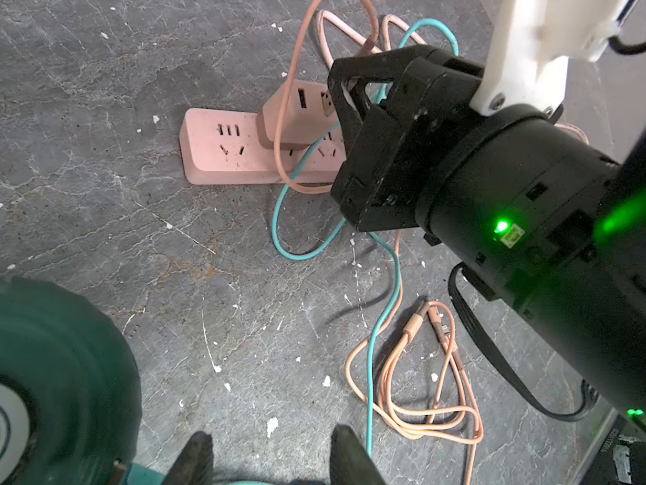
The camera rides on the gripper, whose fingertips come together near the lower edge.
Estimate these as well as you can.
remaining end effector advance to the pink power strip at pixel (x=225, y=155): 18.5cm
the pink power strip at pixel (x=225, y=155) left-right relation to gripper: left
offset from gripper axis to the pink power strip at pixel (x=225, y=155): 3.2cm to the left; 3.3cm up
